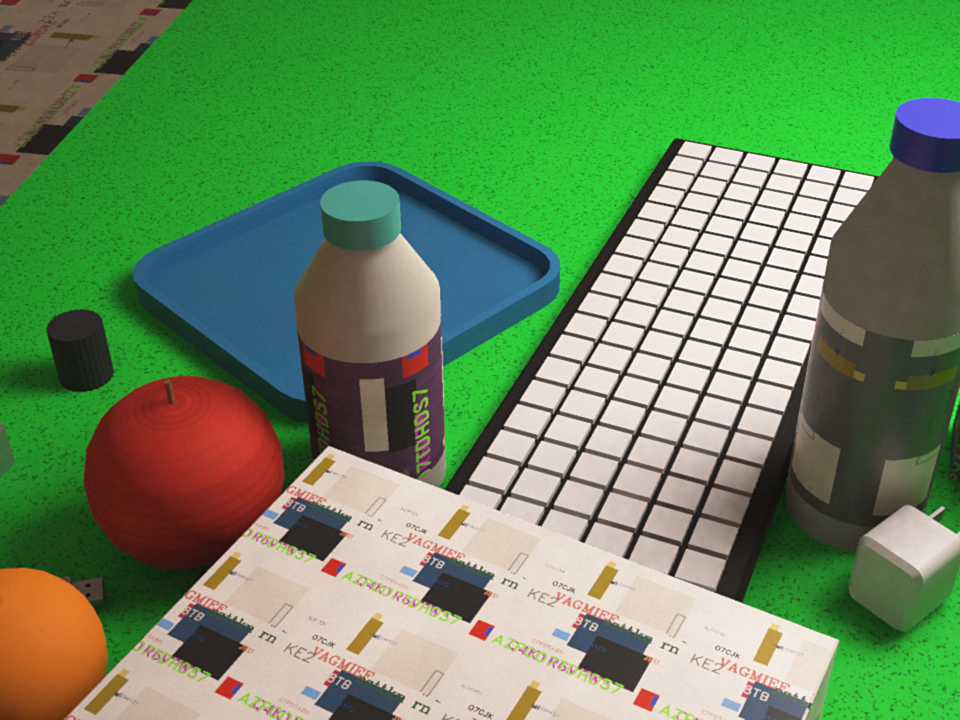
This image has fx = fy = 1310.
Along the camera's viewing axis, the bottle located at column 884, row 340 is 47.3 cm out.
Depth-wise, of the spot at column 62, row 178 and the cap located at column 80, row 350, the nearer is the cap located at column 80, row 350.
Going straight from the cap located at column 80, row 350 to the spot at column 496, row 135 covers 32.1 cm.
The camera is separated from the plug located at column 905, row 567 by 48.4 cm.
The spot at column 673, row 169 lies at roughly 75.3 cm from the camera.
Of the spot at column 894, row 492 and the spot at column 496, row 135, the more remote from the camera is the spot at column 496, row 135.
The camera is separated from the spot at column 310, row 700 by 41.1 cm.
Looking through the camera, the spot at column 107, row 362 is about 62.6 cm away.
